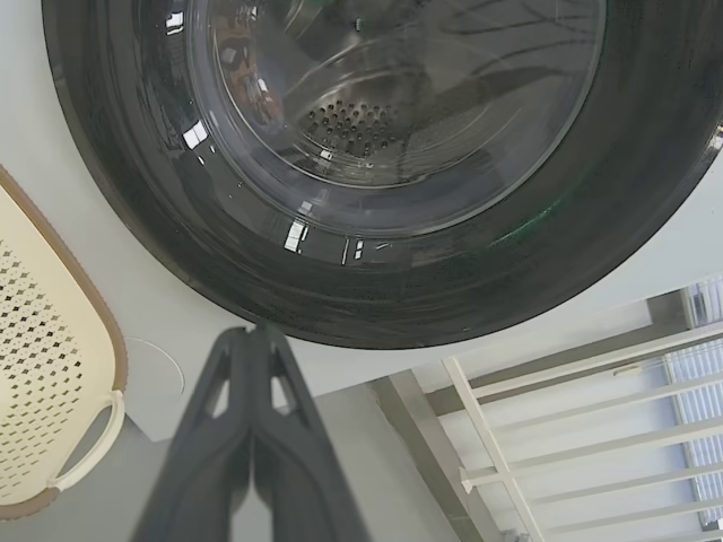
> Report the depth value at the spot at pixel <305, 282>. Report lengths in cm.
43.8 centimetres
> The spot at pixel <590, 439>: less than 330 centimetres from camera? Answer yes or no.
Yes
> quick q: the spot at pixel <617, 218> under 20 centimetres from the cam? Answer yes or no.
No
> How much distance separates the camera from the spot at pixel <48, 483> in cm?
36.1 centimetres
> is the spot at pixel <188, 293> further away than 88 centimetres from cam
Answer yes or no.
No
